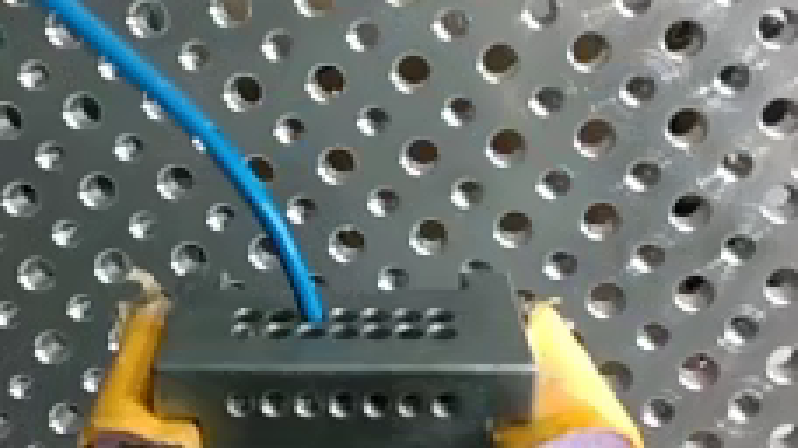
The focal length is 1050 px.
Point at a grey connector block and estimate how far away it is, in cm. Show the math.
Position in the image: (400, 376)
Edge pixels: (154, 376), (532, 361)
Size in pixels = √((532 − 154)² + (376 − 361)²) = 378 px
Physical size ≈ 4.0 cm
Depth = focal length × physical size ÷ size in pixels = 1050 × 4.0 ÷ 378 = 11.1 cm
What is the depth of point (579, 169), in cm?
24.5
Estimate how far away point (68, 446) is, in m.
0.280
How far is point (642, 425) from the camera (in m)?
0.260
